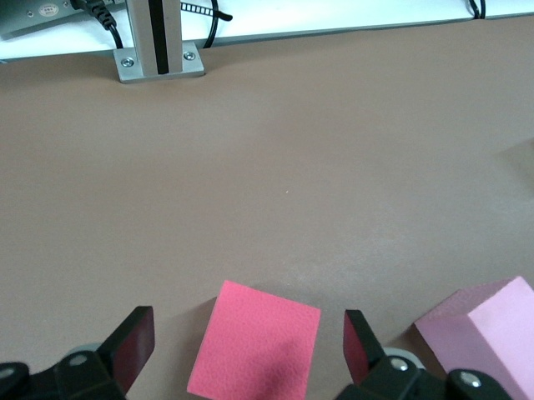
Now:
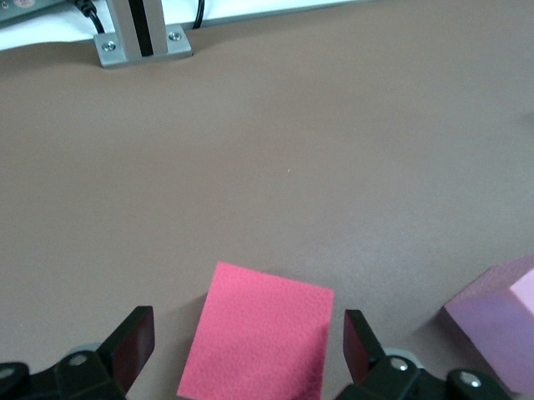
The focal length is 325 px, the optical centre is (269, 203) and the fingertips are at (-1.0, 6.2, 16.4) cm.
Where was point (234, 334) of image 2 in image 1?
[236, 343]
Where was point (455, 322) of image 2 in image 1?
[423, 338]
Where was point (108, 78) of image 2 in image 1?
[125, 94]
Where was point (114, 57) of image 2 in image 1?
[132, 73]
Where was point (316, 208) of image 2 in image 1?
[309, 228]
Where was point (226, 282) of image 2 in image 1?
[231, 298]
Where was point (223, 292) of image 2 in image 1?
[228, 307]
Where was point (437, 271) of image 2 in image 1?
[411, 291]
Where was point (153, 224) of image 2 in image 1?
[160, 235]
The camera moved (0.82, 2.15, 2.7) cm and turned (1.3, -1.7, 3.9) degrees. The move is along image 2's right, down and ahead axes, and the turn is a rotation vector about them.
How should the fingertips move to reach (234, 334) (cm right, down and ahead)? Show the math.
In image 1: (236, 343)
Lens distortion: small
With the camera's turn undone = (236, 343) rotated by (-1.3, 1.7, -3.9) degrees = (255, 353)
Parallax in x = 255 - 234 = 21 px
Pixels from centre = 255 - 269 = -14 px
Depth = (focal length · move right - pixels from centre · move ahead) / parallax = (325 · 0.82 - (-14) · 2.7) / 21 = (266.5 - (-37.8)) / 21 = 304.3 / 21 = 14.5 cm
Right of the camera = (x - centre x) · depth / focal length = (234 - 269) · 14.5 / 325 = -1.6 cm
Down from the camera = (y - centre y) · depth / focal length = (334 - 203) · 14.5 / 325 = 5.8 cm
Offset = (right, down, depth) - fingertips = (-1.6, 5.8, 14.5) - (-1.0, 6.2, 16.4) = (-0.6, -0.4, -1.9) cm
Between the fingers? yes
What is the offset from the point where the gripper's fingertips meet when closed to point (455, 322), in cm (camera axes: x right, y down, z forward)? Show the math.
In image 1: (423, 338)
Lens distortion: small
With the camera's turn undone = (423, 338) rotated by (-1.3, 1.7, -3.9) degrees = (446, 337)
Parallax in y = 337 - 322 = 15 px
Pixels from centre = 337 - 203 = 134 px
Depth = (focal length · move down - pixels from centre · move ahead) / parallax = (325 · 2.15 - 134 · 2.7) / 15 = (698.75 - 361.8) / 15 = 336.95 / 15 = 22.5 cm
Right of the camera ≈ 13.1 cm
Down from the camera ≈ 8.4 cm
Offset = (right, down, depth) - fingertips = (13.1, 8.4, 22.5) - (-1.0, 6.2, 16.4) = (14.1, 2.2, 6.1) cm
Between the fingers? no
